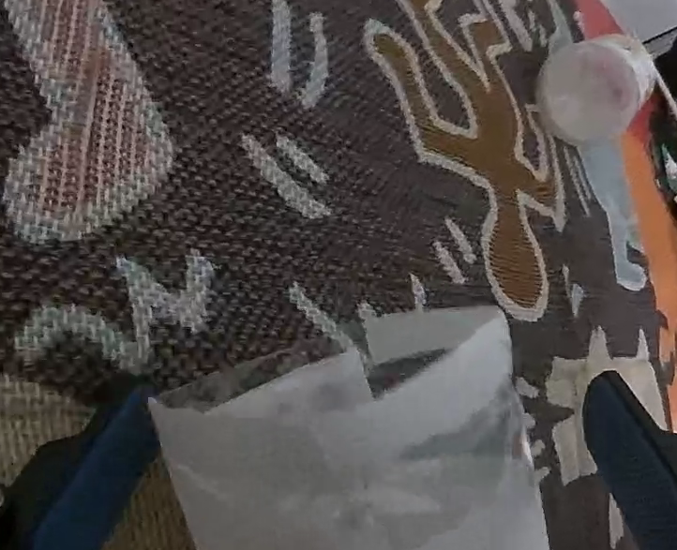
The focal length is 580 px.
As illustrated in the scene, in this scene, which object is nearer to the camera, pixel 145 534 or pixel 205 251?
pixel 145 534

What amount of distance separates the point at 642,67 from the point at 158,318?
13.41 inches

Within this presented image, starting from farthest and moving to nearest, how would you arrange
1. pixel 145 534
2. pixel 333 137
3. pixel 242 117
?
pixel 333 137
pixel 242 117
pixel 145 534

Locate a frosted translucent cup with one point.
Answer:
(370,533)

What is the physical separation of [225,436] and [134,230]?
0.06 metres

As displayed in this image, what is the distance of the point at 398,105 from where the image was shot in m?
0.22

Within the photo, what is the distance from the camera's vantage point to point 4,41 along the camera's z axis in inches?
4.26

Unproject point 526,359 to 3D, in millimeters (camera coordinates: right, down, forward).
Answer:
(82, 38, 243)

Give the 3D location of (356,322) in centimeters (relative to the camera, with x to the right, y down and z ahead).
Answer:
(0.5, 1.4, 17.2)

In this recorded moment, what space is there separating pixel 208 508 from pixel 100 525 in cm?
2.0

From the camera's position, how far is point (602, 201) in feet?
1.22

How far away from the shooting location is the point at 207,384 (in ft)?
0.42

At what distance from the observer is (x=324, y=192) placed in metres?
0.18

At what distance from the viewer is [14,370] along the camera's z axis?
10.0 cm

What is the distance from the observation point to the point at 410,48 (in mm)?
233

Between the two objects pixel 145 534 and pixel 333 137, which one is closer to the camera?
pixel 145 534

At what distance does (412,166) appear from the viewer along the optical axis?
0.21m
